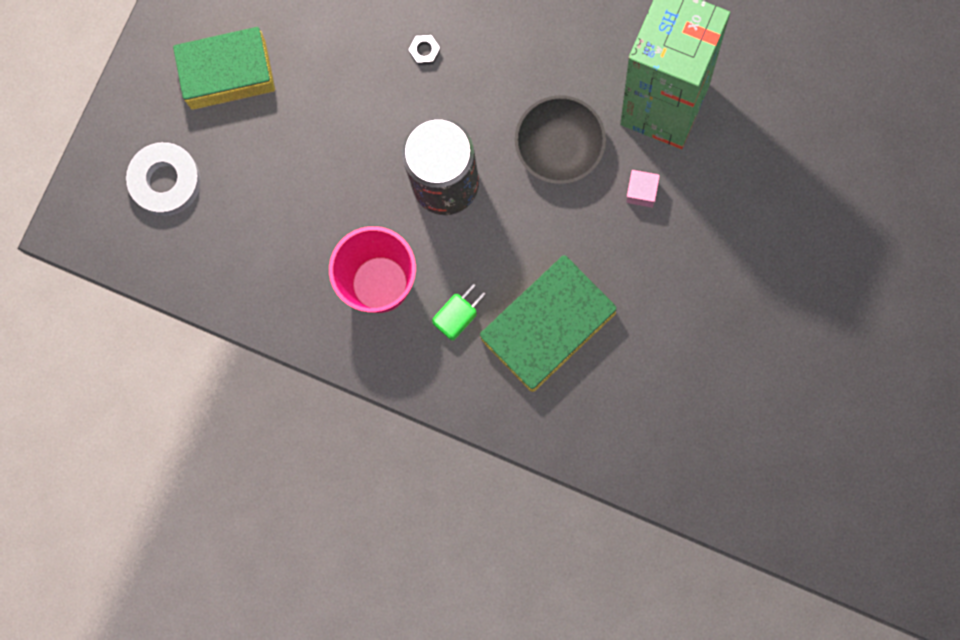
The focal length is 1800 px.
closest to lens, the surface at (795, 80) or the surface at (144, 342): The surface at (795, 80)
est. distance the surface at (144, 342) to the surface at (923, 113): 1.23 meters
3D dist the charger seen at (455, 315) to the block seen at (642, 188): 0.22 meters
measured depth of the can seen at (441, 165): 1.64 meters
